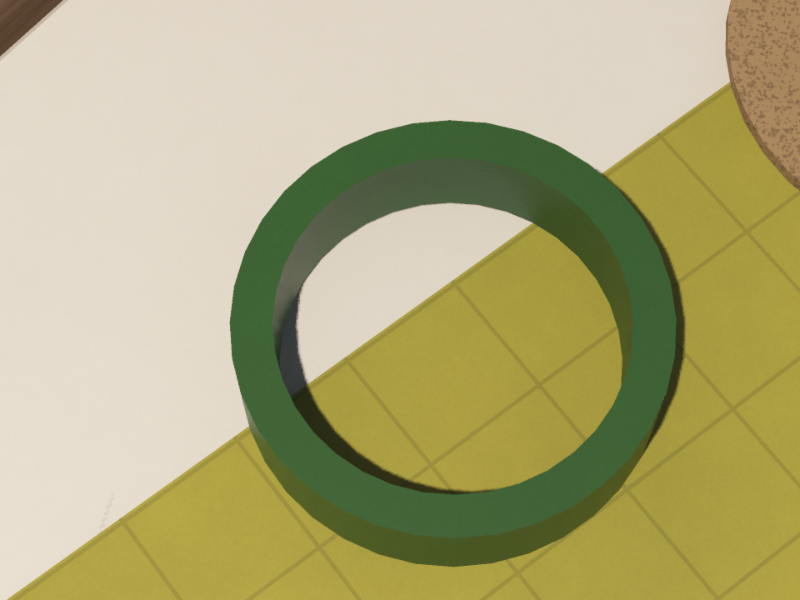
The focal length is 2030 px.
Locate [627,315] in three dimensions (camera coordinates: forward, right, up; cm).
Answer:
(43.6, 4.9, -0.3)

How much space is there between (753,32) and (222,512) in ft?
0.55

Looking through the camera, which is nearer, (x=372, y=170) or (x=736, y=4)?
(x=372, y=170)

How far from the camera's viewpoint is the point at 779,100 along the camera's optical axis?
1.535ft

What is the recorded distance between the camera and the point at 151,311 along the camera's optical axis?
1.495ft

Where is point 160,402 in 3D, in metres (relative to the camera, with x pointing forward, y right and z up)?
(0.448, -0.053, -0.023)

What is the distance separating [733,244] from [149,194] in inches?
5.27

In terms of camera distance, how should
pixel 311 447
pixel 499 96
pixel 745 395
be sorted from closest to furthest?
pixel 311 447, pixel 745 395, pixel 499 96

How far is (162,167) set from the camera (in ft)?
1.54

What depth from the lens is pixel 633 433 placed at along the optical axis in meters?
0.42

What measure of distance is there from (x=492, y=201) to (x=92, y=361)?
97mm

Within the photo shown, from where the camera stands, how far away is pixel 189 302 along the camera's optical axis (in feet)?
1.50

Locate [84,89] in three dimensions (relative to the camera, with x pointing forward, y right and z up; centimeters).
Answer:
(47.6, -7.4, 4.9)

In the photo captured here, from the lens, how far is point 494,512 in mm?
412

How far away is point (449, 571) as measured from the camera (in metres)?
0.43

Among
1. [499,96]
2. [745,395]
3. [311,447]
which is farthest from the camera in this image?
[499,96]

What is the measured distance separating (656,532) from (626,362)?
0.122 ft

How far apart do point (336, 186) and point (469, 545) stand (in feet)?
0.27

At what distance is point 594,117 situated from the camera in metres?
0.47

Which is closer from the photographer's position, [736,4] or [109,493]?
[109,493]

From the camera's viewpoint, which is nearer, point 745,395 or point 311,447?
point 311,447

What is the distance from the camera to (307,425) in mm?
419

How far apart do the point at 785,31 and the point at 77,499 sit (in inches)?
7.70
